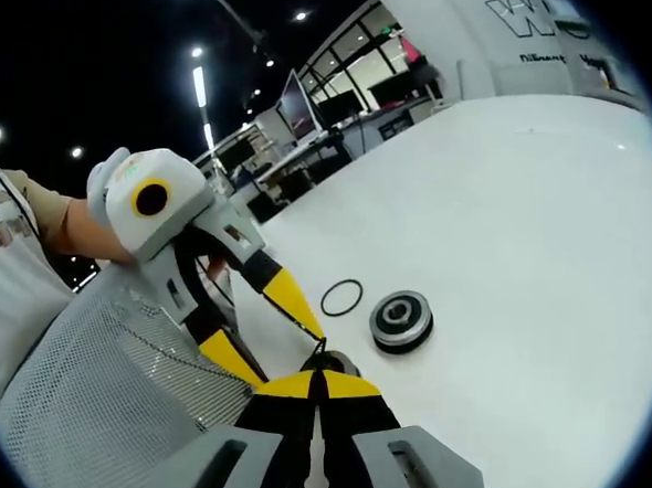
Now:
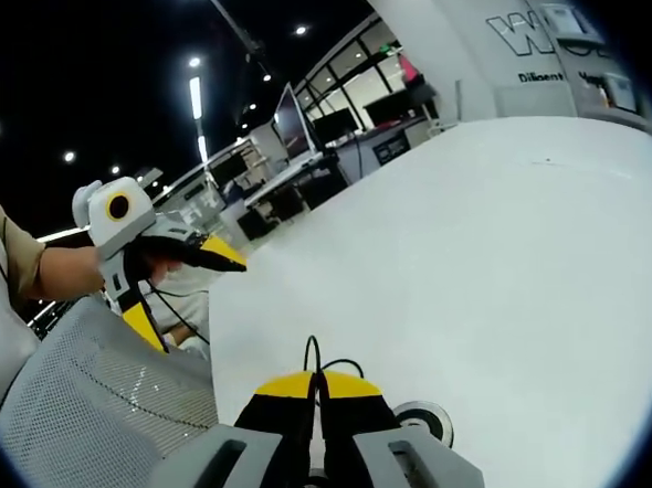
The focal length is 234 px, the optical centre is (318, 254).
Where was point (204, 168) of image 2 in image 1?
[211, 155]
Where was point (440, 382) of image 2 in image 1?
[425, 291]
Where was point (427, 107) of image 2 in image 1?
[430, 88]
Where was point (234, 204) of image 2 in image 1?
[244, 188]
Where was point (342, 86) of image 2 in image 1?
[345, 69]
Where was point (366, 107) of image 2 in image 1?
[370, 89]
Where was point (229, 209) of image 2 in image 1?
[238, 193]
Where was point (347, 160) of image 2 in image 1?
[352, 139]
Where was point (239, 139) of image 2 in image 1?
[244, 125]
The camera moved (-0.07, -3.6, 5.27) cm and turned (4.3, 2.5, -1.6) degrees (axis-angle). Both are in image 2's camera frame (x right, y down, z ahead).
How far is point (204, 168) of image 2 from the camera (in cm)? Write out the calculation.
In image 1: (211, 155)
Lens distortion: too large to triangulate
Estimated depth: about 406.9 cm
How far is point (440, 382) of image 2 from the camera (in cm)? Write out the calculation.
In image 1: (425, 291)
Lens distortion: too large to triangulate
Estimated depth: about 11.5 cm
